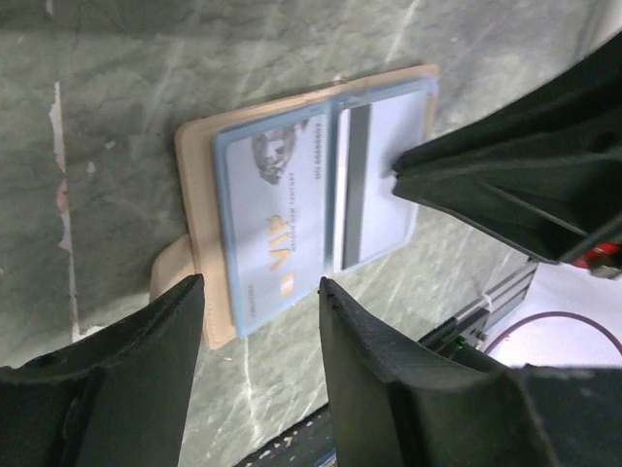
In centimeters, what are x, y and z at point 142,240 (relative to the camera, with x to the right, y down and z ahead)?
(-6.0, 0.3, 14.5)

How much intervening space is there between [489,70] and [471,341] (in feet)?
1.093

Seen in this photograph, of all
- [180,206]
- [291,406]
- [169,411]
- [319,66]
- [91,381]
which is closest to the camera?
[91,381]

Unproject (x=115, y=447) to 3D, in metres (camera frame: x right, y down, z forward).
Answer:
(-0.032, 0.035, 0.066)

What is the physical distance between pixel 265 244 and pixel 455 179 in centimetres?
8.6

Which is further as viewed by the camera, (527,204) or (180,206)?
(527,204)

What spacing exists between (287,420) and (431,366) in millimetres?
232

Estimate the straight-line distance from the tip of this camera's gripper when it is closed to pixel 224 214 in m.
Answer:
0.034

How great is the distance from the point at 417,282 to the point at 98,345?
0.967 feet

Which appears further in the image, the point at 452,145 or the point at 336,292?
the point at 452,145

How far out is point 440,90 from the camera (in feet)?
0.833

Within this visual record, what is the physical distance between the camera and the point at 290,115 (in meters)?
0.171

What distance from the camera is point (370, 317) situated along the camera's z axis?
0.104m

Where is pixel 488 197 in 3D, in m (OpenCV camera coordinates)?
(0.076, -0.016, 0.188)

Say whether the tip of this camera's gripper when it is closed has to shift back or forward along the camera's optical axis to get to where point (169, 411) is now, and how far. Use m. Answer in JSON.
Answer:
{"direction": "back", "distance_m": 0.048}

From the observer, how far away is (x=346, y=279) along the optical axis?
261mm

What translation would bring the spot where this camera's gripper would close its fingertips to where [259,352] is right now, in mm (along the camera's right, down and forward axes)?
(-10, 46, 76)

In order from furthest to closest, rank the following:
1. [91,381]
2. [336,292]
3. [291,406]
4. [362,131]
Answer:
[291,406]
[362,131]
[336,292]
[91,381]

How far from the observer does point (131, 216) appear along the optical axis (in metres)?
0.138

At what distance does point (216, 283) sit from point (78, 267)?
0.059 metres

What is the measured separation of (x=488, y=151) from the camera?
0.575 ft

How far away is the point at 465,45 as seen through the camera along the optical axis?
25.4 cm

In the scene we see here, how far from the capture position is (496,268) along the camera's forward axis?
507 mm

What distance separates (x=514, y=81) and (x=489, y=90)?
0.043 m

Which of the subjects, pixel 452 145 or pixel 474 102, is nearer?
pixel 452 145

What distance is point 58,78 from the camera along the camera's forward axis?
0.107 m

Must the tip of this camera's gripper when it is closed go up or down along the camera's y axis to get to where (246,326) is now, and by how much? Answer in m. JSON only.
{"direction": "down", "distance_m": 0.026}
